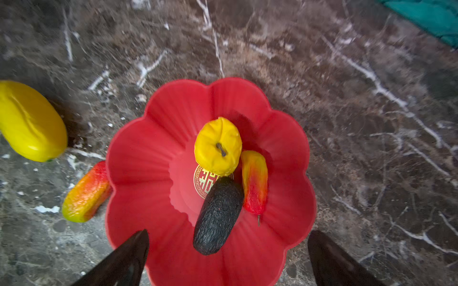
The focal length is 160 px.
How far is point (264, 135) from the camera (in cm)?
22.6
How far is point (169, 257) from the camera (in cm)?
19.5
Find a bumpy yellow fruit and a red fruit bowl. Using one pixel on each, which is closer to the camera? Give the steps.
Bumpy yellow fruit: pixel (218, 140), depth ≈ 18.8 cm
Red fruit bowl: pixel (159, 182), depth ≈ 22.4 cm
Comparison: 18.8 < 22.4
Closer to the camera: bumpy yellow fruit
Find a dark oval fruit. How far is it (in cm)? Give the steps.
Position in the image: (221, 207)
Edges: (201, 209), (234, 224)
Span in the image = √((234 - 201)² + (224 - 209)²) = 36 px
True span ≈ 4.3 cm
Depth = focal length × true span / span in the image = 160 × 4.3 / 36 = 19.1 cm
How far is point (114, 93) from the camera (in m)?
0.25
